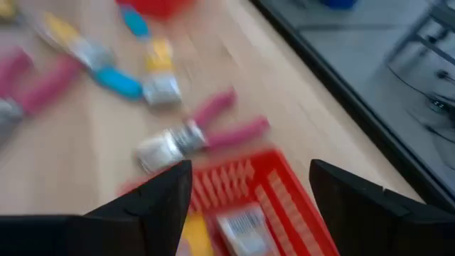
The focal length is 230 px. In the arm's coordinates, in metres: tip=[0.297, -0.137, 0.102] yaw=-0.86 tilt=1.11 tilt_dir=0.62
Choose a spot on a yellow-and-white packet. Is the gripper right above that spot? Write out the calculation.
Yellow-and-white packet: at (242, 229)
Going straight down, the gripper lands at: (223, 226)
Offset right in the picture ≈ 0.014 m
Offset up in the picture ≈ -0.003 m
Picture right, in the arm's axes = (cos(yaw), sin(yaw)) = (cos(-0.86), sin(-0.86)) = (0.652, -0.758)
Picture up, in the arm's axes = (-sin(yaw), cos(yaw)) = (0.758, 0.652)
Move = offset right × picture right + offset up × picture up = 0.014 × (0.652, -0.758) + (-0.003) × (0.758, 0.652) = (0.007, -0.013) m
New position = tip + move = (0.297, -0.137) + (0.007, -0.013) = (0.304, -0.150) m
Length of the move = √(0.007² + (-0.013)²) = 0.015 m
Lined up (within 0.02 m)? 0.015 < 0.02, so yes
